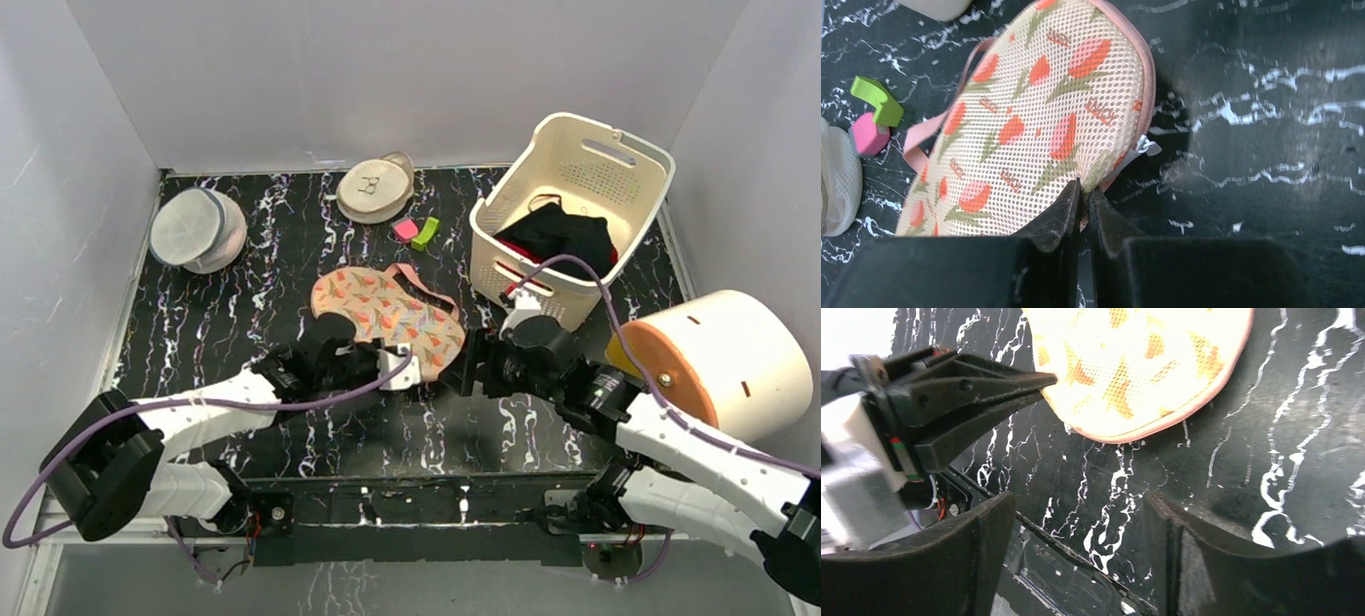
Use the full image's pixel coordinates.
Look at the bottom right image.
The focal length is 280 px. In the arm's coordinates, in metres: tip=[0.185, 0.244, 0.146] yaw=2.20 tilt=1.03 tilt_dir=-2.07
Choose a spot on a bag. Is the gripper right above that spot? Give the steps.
Bag: at (1142, 366)
Going straight down, the gripper lands at: (1165, 483)
Offset right in the image ≈ 0.008 m, after correcting for the viewing angle (in raw pixels, the point is left of the landing spot)
Offset up in the image ≈ 0.089 m
Image right, in the arm's axes = (cos(yaw), sin(yaw)) = (cos(2.20), sin(2.20)) = (-0.589, 0.808)
Image up, in the arm's axes = (-sin(yaw), cos(yaw)) = (-0.808, -0.589)
Move = offset right × image right + offset up × image up = 0.008 × (-0.589, 0.808) + 0.089 × (-0.808, -0.589) = (-0.077, -0.046) m
New position = tip + move = (0.185, 0.244) + (-0.077, -0.046) = (0.108, 0.198) m
Distance to move = √((-0.077)² + (-0.046)²) = 0.090 m
Lined up (within 0.02 m)? 0.090 ≥ 0.02, so no
